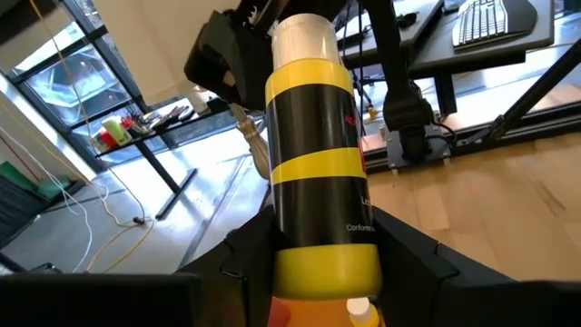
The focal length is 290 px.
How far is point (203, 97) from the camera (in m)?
2.095
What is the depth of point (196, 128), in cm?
383.3
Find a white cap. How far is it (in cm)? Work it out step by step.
Location: (303, 35)
Endpoints: (273, 43), (335, 37)
Apparent size = √((335 - 273)² + (43 - 37)²) = 62 px
True size ≈ 2.4 cm
Depth = focal length × true size / apparent size = 290 × 2.4 / 62 = 11.2 cm
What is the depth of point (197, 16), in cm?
40.0
